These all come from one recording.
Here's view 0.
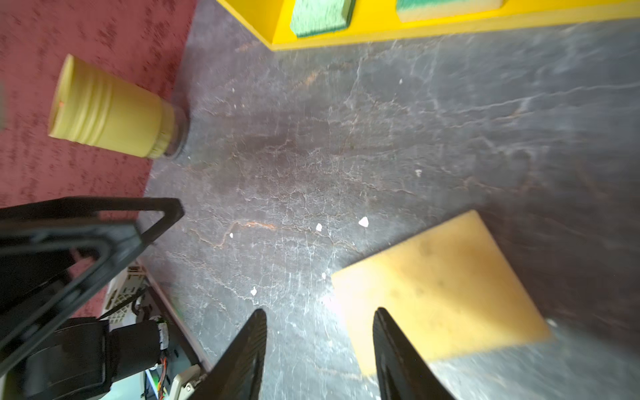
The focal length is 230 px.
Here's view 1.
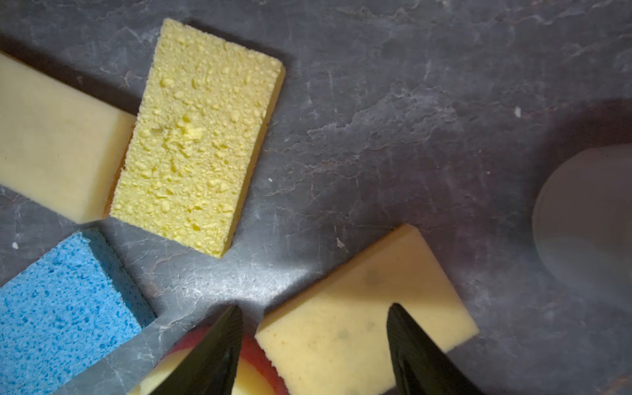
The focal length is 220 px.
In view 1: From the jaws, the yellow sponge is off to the left as seen in the photo.
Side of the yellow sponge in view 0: right.
